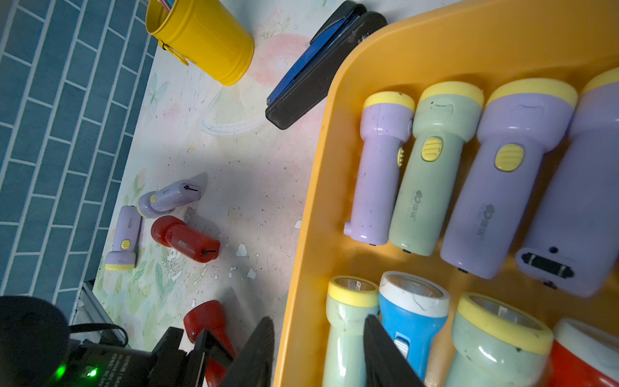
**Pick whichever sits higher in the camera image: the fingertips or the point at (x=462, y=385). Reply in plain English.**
The fingertips are higher in the camera image.

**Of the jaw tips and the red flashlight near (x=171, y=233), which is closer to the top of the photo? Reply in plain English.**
The red flashlight near (x=171, y=233) is nearer the top of the photo than the jaw tips.

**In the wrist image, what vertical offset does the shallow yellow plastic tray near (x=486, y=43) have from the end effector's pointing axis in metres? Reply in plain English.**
Just 0.111 m up.

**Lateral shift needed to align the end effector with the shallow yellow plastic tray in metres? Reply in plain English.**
It comes to 0.120 m right.

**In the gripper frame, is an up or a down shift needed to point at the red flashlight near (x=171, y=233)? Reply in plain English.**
Go down.

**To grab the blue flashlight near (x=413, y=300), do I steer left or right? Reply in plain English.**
I'm going with right.

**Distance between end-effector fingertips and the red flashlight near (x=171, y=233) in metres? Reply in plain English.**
Around 0.325 m to the red flashlight near (x=171, y=233).

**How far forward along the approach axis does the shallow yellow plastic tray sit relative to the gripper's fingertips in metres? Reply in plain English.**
About 0.119 m, forward only.

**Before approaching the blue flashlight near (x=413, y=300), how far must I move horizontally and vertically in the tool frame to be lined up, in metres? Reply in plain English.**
Go 0.068 m right and 0.034 m down.

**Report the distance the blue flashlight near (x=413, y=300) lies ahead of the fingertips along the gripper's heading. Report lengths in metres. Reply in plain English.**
Roughly 0.042 m.

